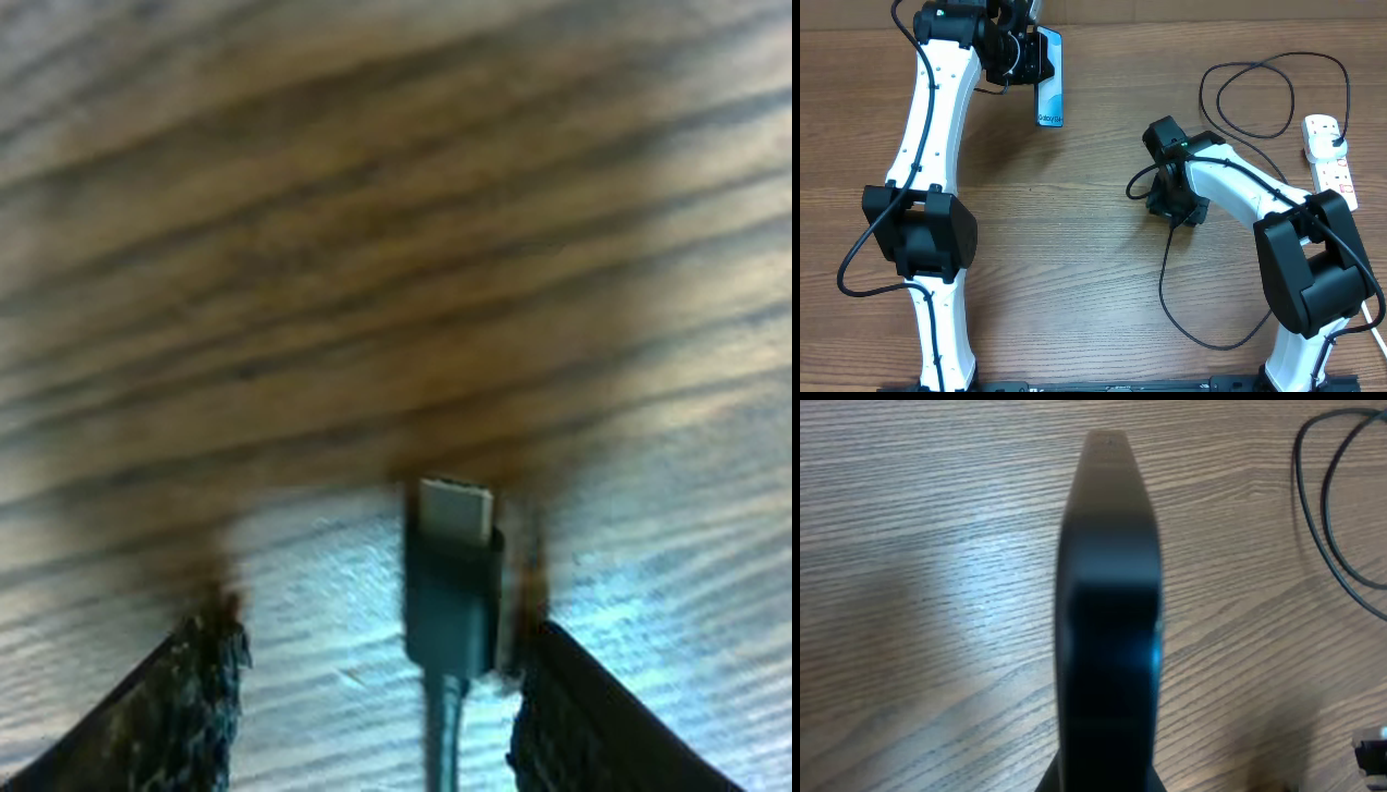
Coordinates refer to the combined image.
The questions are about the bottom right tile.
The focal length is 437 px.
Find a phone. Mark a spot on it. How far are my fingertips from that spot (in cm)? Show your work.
Where the fingertips would meet: pixel (1103, 769), depth ≈ 9.5 cm
Phone: pixel (1106, 614), depth ≈ 4.7 cm
Ahead = object depth − fingertip depth = 4.7 − 9.5 = -4.8 cm
Right of the fingertips ≈ 0.1 cm
Down from the fingertips ≈ -3.4 cm
Total distance = √(ahead² + right² + down²) = √((-4.8)² + 0.1² + (-3.4)²) = 5.9 cm
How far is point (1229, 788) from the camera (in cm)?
34.7
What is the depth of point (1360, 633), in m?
0.42
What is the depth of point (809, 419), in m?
0.23
